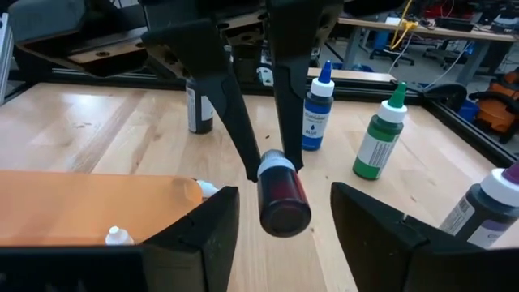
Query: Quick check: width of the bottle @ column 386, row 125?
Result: 0.033 m
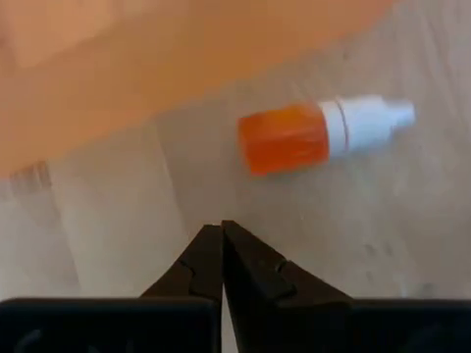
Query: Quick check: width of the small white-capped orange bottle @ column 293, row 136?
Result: 0.017 m
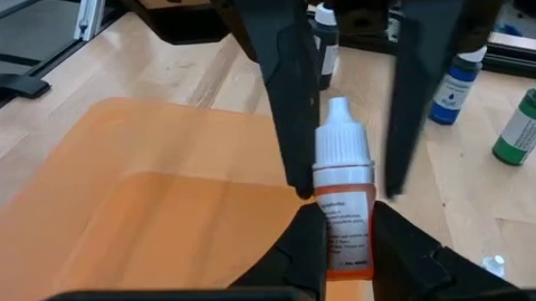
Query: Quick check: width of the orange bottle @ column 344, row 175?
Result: 0.016 m
